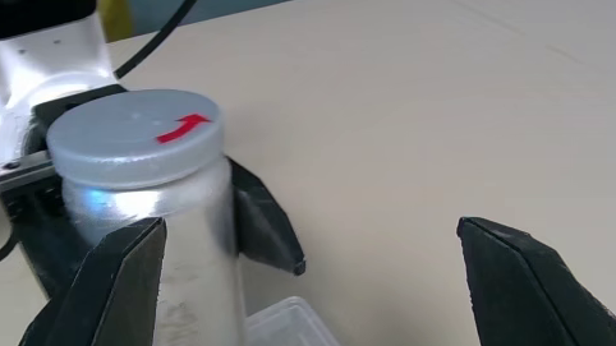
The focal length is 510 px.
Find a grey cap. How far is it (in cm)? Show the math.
Location: (145, 137)
Edges: (51, 156), (222, 122)
Size in the image = √((222 - 51)² + (156 - 122)²) = 174 px
Actual size ≈ 4.6 cm
Depth = focal length · actual size / size in the image = 510 · 4.6 / 174 = 13.5 cm
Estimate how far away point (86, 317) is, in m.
0.08
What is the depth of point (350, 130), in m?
0.42
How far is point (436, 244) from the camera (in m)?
0.31
